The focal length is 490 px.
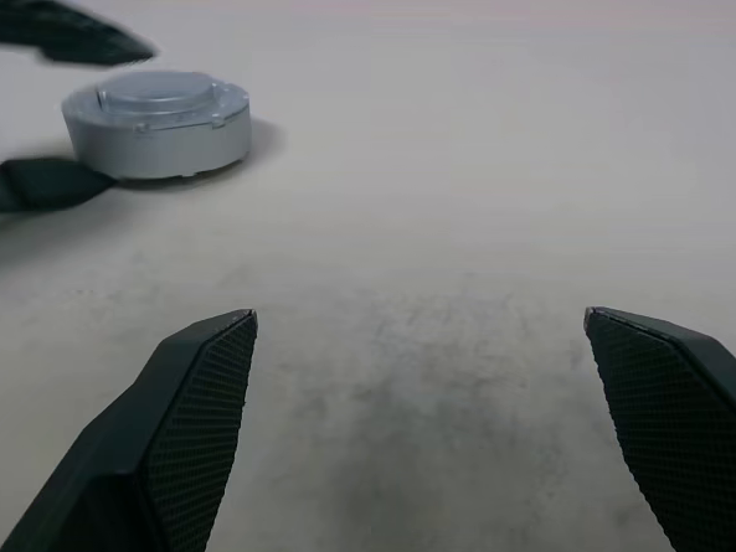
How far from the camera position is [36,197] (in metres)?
0.216

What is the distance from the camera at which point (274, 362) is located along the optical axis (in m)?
0.154

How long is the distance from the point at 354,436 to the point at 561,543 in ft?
0.181

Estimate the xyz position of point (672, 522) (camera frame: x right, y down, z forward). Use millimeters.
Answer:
(46, 37, 74)

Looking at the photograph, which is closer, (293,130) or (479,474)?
(479,474)

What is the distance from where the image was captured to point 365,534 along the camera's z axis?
4.48 inches

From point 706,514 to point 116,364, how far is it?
0.506 feet

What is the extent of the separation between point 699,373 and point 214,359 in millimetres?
73

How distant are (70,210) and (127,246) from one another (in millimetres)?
50

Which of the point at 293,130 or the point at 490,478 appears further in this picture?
the point at 293,130

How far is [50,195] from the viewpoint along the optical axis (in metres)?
0.219

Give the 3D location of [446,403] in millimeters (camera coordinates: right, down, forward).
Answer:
(22, 36, 140)

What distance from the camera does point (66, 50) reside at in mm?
201

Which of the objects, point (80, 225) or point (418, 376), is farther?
point (80, 225)

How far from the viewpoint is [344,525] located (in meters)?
0.115

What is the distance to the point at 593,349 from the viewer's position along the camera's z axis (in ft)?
0.326

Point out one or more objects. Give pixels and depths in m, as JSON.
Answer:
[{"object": "matt silver-grey metal lid", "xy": [160, 124], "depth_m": 0.223}]

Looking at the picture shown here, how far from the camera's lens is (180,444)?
0.216 ft
